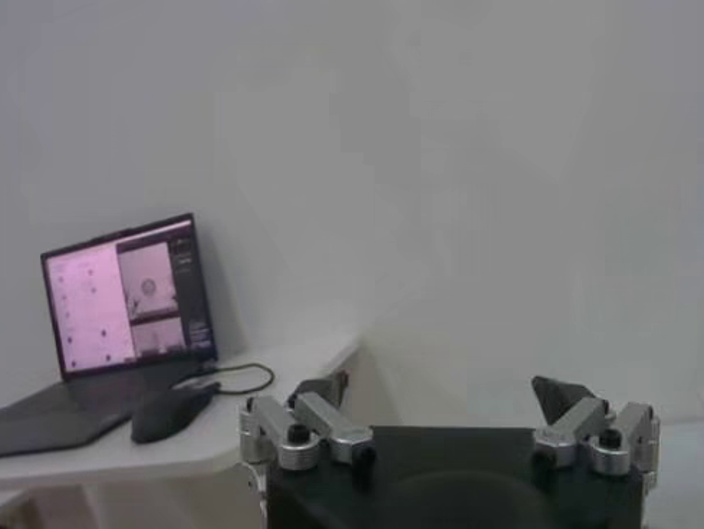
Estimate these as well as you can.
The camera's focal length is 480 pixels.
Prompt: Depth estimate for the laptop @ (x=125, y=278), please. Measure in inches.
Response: The camera is 33.1 in from the laptop @ (x=125, y=278).

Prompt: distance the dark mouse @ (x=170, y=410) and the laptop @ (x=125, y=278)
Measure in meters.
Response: Roughly 0.414 m.

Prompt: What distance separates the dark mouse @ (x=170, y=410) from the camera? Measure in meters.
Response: I'd say 0.539 m.

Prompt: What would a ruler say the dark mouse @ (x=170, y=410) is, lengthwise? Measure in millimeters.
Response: It measures roughly 119 mm.

